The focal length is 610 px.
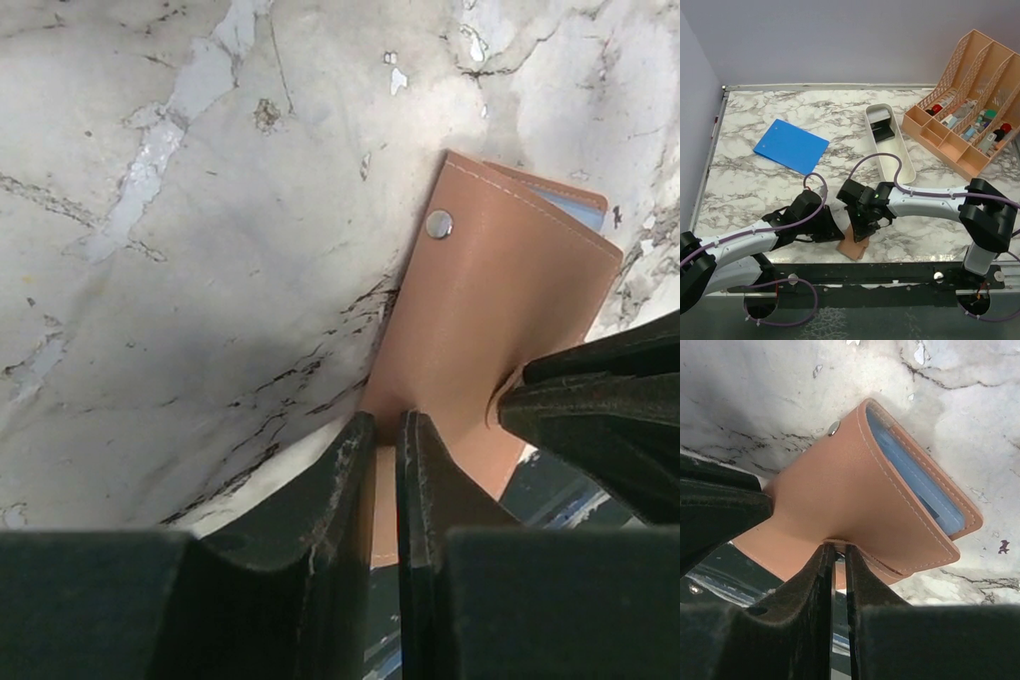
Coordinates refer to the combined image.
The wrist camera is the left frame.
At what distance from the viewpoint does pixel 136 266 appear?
0.110 metres

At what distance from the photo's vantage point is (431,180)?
14.2 centimetres

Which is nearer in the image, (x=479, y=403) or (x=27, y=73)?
(x=27, y=73)

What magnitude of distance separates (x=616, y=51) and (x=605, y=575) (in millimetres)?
172

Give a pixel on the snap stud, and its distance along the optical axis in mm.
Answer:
[436,222], 138 mm

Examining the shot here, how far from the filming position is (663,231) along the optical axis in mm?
225

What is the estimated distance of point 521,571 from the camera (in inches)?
1.24

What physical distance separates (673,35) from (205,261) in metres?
0.158

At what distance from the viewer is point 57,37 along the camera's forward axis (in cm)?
9.0

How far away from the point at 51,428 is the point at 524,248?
0.106 meters

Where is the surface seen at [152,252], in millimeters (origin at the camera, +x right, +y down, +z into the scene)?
(-32, -15, 111)

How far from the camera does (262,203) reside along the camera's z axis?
11.9 cm

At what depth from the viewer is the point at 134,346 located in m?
0.116

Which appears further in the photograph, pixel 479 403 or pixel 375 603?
pixel 375 603

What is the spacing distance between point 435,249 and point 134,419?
73 mm

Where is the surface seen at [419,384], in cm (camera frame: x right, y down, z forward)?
(2.0, 1.1, 14.8)

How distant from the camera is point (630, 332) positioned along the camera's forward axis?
0.459 ft

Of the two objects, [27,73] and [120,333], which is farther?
[120,333]
